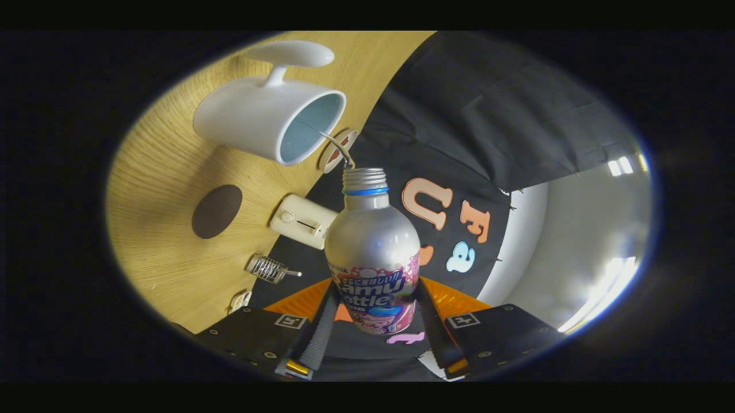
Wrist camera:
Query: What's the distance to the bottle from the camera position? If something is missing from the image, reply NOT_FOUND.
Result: Roughly 4.0 inches.
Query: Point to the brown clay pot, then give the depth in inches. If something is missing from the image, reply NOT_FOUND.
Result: NOT_FOUND
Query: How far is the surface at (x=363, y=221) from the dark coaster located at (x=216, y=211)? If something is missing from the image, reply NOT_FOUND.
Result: Roughly 9.6 inches.
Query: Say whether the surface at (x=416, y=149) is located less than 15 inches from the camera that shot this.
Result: No.
